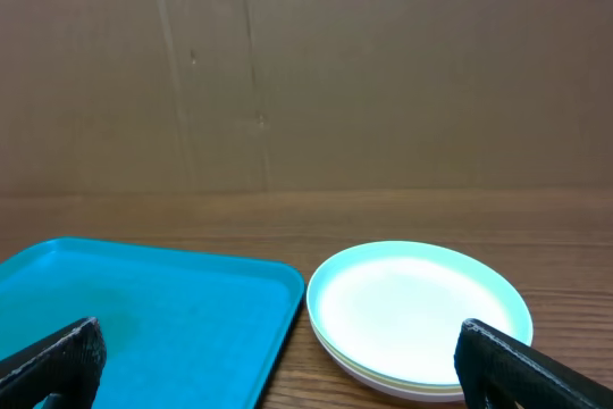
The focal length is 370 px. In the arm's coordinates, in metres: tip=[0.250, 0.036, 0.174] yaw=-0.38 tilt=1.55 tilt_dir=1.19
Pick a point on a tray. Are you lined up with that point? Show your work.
Tray: at (194, 310)
Going straight down, the gripper lands: below the picture
Error right in the picture ≈ -0.107 m
Error up in the picture ≈ 0.225 m
Picture right, in the arm's axes = (cos(yaw), sin(yaw)) = (cos(-0.38), sin(-0.38)) = (0.929, -0.371)
Picture up, in the arm's axes = (-sin(yaw), cos(yaw)) = (0.371, 0.929)
Move = error right * picture right + error up * picture up = -0.107 * (0.929, -0.371) + 0.225 * (0.371, 0.929) = (-0.016, 0.249) m
Goal = tip + move = (0.250, 0.036) + (-0.016, 0.249) = (0.234, 0.285) m
Length of the move = sqrt((-0.016)^2 + 0.249^2) = 0.250 m
Lined up (within 0.02 m)? 0.250 >= 0.02, so no
